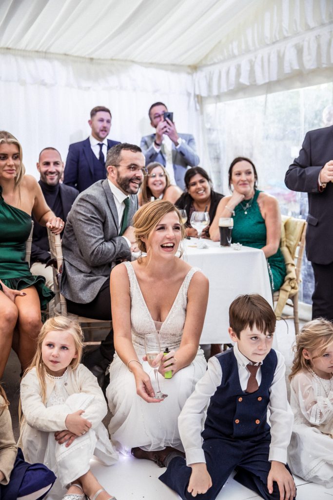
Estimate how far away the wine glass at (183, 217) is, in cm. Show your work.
Endpoints: (179, 209), (184, 224)
Real size: about 9.7 cm
Size in pixels = sqrt((184 - 179)^2 + (224 - 209)^2) = 16 px
Focal length: about 520 px
Depth = focal length * real size / size in pixels = 520 * 9.7 / 16 = 315.2 cm
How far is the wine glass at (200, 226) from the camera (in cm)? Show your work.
Endpoints: (199, 211), (199, 237)
Real size: about 16.0 cm
Size in pixels = 237 - 211 = 26 px
Depth = focal length * real size / size in pixels = 520 * 16.0 / 26 = 320.0 cm
